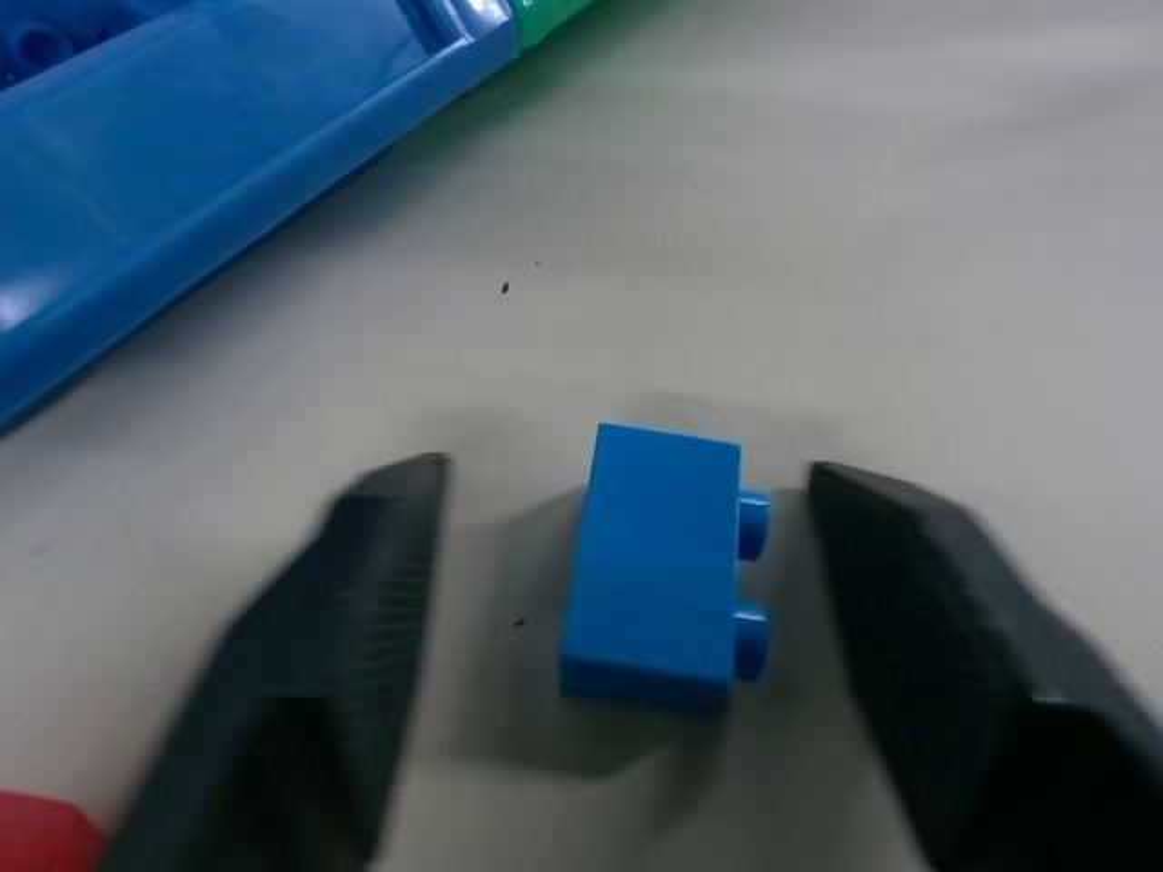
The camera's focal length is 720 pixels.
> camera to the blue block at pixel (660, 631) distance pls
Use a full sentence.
The photo places the blue block at pixel (660, 631) at a depth of 8.2 cm.
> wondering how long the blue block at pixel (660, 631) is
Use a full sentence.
The actual length of the blue block at pixel (660, 631) is close to 3.5 cm.
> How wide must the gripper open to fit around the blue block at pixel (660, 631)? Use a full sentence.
The true width of the blue block at pixel (660, 631) is 2.0 cm.
